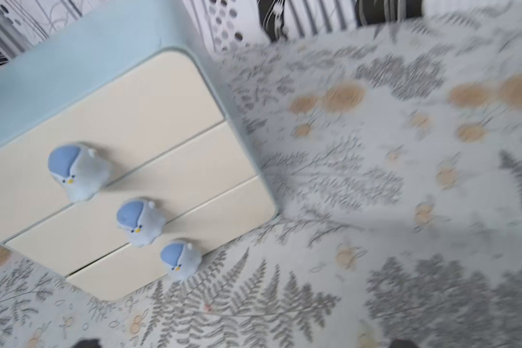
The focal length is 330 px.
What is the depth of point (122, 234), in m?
0.240
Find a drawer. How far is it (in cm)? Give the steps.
Location: (240, 210)
Opposite edges: (86, 291), (269, 194)
Apparent size = sqrt((269 - 86)**2 + (291 - 194)**2) = 207 px
Actual size ~ 17.1 cm
Distance from the camera = focal length * actual size / apparent size = 330 * 17.1 / 207 = 27.3 cm
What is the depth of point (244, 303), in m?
0.248
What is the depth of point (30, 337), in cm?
31.3
